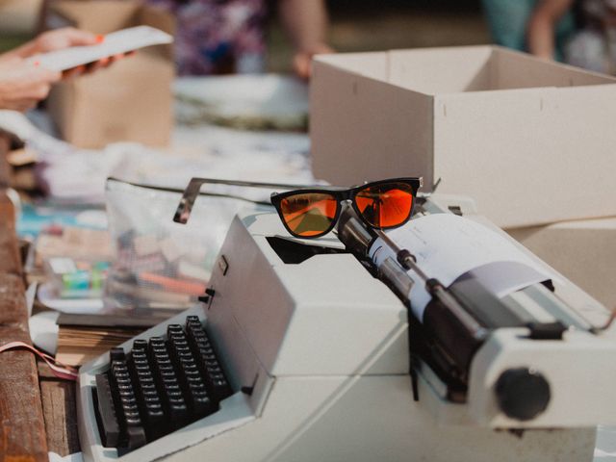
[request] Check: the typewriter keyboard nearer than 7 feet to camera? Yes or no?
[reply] yes
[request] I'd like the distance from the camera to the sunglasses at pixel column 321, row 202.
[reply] 4.5 feet
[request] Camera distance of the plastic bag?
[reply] 5.6 feet
